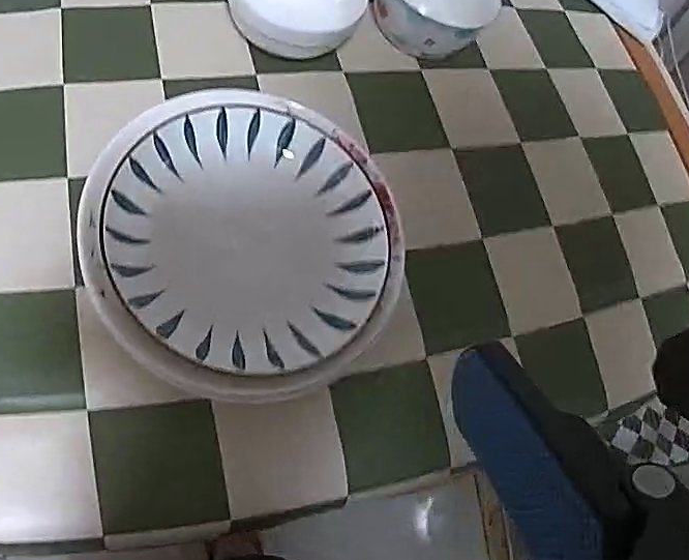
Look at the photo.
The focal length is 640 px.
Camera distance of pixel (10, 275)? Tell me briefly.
The depth of pixel (10, 275) is 35.5 centimeters.
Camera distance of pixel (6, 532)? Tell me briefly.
The depth of pixel (6, 532) is 30.6 centimeters.
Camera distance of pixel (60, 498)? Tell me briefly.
The depth of pixel (60, 498) is 32.4 centimeters.
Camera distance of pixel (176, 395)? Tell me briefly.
The depth of pixel (176, 395) is 36.6 centimeters.
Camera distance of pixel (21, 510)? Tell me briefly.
The depth of pixel (21, 510) is 31.3 centimeters.
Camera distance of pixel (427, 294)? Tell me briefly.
The depth of pixel (427, 294) is 44.8 centimeters.
